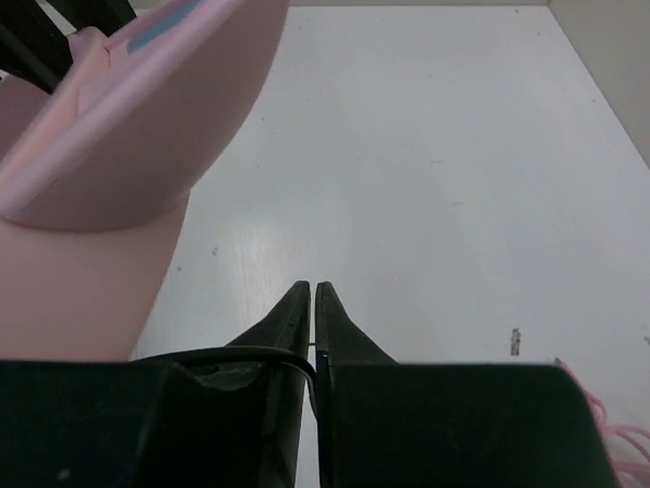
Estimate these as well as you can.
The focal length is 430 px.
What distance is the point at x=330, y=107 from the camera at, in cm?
56.5 centimeters
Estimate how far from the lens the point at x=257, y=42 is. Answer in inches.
2.5 inches
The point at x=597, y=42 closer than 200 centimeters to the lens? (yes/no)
yes
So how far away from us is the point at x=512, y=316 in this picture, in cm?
47.2 centimeters
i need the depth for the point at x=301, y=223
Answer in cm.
48.6 centimeters
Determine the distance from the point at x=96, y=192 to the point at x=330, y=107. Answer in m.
0.535 meters
